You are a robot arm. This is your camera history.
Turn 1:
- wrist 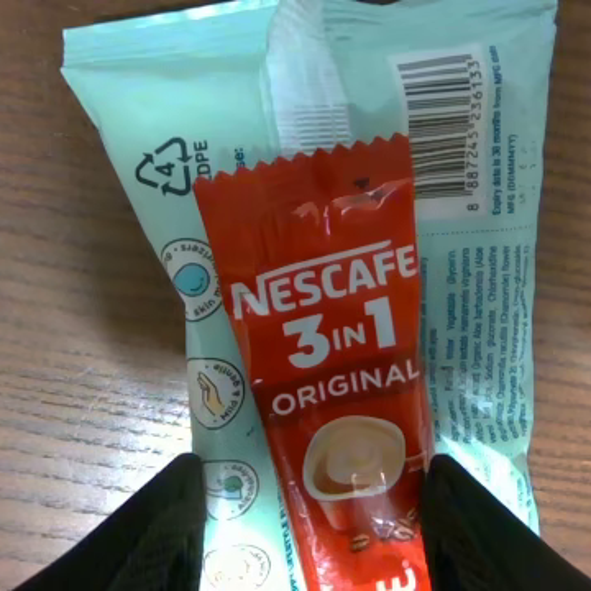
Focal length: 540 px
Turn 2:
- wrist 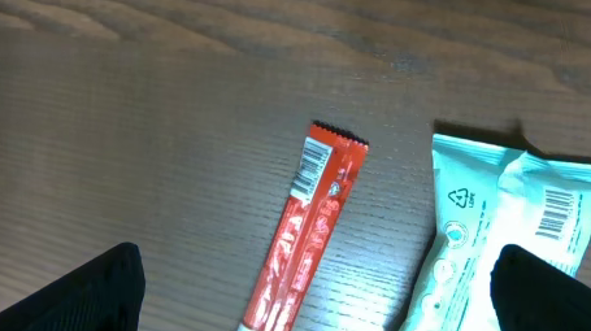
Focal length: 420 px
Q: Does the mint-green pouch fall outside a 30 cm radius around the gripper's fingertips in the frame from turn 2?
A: no
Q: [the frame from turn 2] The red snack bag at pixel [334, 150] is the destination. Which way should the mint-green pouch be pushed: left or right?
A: left
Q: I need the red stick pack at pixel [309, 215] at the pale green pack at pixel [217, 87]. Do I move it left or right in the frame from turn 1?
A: left
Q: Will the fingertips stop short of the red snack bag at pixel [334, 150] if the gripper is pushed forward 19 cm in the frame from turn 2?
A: no
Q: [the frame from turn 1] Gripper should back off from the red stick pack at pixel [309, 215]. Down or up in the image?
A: down
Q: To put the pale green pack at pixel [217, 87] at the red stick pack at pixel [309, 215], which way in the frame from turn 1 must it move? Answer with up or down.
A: down
